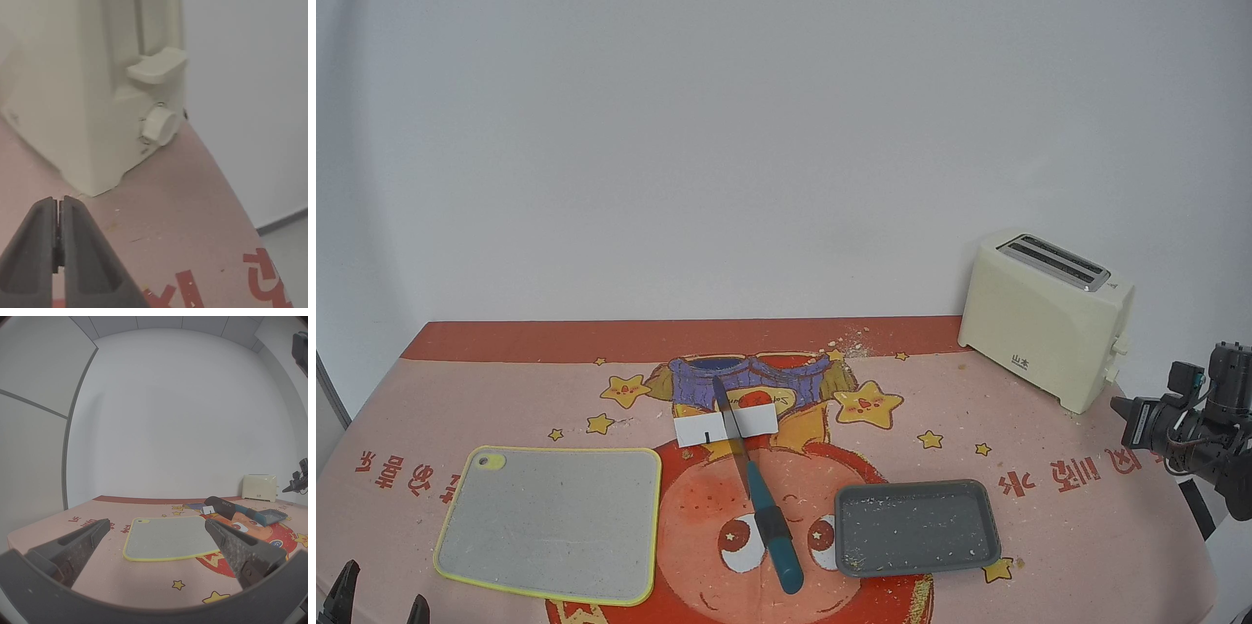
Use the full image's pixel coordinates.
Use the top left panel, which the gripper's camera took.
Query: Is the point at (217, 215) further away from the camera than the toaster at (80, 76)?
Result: Yes.
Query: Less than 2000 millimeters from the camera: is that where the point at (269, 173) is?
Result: Yes.
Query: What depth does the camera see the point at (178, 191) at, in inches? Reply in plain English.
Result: The depth of the point at (178, 191) is 7.9 inches.
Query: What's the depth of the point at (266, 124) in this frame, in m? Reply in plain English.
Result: The depth of the point at (266, 124) is 0.545 meters.
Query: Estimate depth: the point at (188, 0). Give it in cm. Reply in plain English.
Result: From where the picture was taken, the point at (188, 0) is about 32.8 centimeters away.
